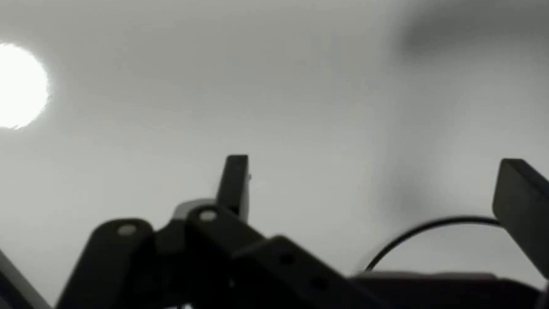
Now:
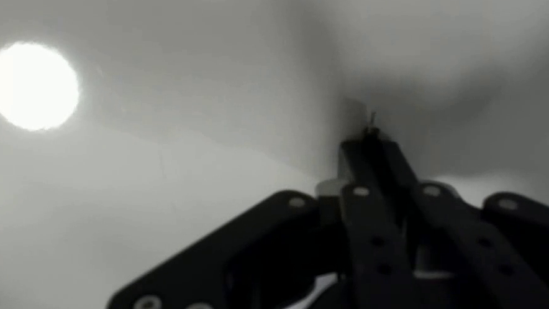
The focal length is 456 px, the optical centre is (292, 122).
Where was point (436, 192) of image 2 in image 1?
on the gripper
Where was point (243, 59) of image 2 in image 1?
[195, 147]
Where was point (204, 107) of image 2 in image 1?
[171, 171]
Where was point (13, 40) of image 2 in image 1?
[66, 129]
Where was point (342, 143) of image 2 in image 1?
moved
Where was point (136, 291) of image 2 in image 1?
on the gripper
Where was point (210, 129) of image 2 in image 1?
[174, 183]
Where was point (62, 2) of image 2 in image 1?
[96, 111]
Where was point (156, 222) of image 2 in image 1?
hidden
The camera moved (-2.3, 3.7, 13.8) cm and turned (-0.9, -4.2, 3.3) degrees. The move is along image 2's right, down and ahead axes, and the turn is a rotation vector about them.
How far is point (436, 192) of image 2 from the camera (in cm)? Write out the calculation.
Match in image 1: it moves with the camera, so can't triangulate
Estimated depth ≈ 12.7 cm
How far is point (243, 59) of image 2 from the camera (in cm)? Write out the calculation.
Match in image 1: (195, 147)
Lens distortion: small
Without the rotation = (195, 147) rotated by (0.9, 4.2, -3.3) degrees = (231, 144)
Disparity in y = 144 − 59 = 85 px
Pixels from centre = 144 − 122 = 22 px
Depth = (focal length × move down − pixels from centre × move ahead) ÷ disparity = (456 × 3.7 − 22 × 13.8) ÷ 85 = (1687.2 − 303.6) ÷ 85 = 1383.6 ÷ 85 = 16.3 cm
